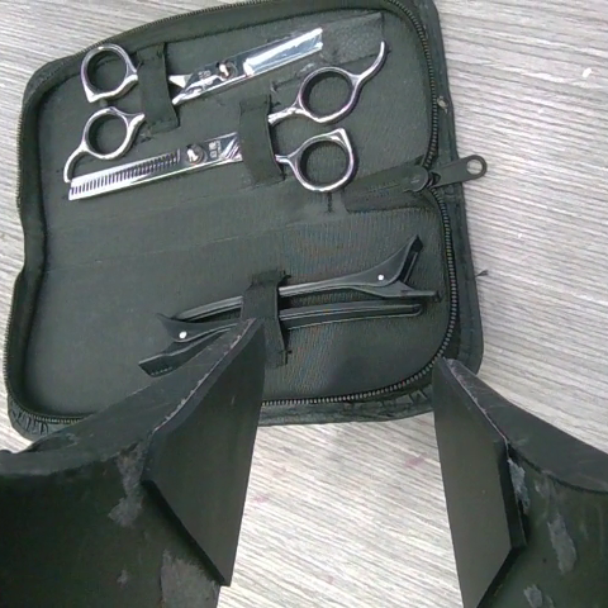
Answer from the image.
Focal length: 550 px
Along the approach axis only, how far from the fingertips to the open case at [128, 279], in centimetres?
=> 9.3 centimeters
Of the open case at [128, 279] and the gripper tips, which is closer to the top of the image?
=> the open case at [128, 279]
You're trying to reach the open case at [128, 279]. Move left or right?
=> left
